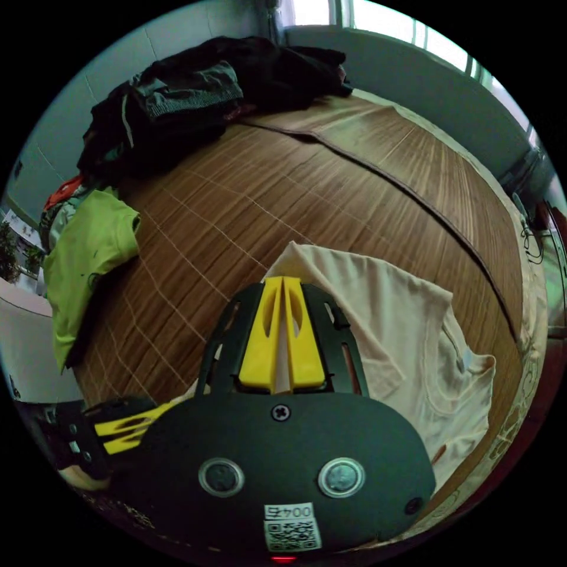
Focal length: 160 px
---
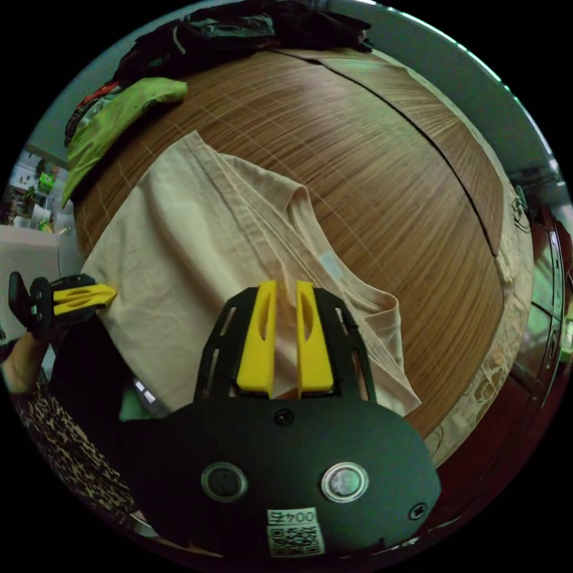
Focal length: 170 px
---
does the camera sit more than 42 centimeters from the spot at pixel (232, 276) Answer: No.
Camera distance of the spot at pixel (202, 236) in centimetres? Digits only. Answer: 17.7
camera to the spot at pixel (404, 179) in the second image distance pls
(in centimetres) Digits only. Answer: 18.5
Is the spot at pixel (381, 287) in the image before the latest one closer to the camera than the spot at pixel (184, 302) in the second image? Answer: Yes.
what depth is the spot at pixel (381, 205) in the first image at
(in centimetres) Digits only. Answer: 18.7
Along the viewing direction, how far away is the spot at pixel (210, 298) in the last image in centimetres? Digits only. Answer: 17.8
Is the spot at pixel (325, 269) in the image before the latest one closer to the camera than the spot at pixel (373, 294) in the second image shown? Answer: Yes.
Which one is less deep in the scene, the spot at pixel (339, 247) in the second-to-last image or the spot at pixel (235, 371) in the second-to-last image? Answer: spot at pixel (235, 371) in the second-to-last image
